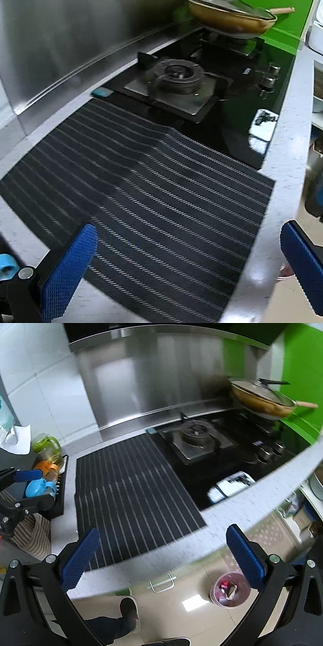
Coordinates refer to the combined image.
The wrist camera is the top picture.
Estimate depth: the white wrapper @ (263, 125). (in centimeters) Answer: approx. 45.0 cm
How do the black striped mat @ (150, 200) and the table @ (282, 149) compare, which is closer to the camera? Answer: the black striped mat
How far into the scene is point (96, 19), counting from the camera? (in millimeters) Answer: approx. 443 mm
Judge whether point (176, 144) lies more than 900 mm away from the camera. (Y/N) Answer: N
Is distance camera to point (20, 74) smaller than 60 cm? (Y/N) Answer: Y
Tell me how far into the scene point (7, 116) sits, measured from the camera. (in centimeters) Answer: approx. 37.3 cm
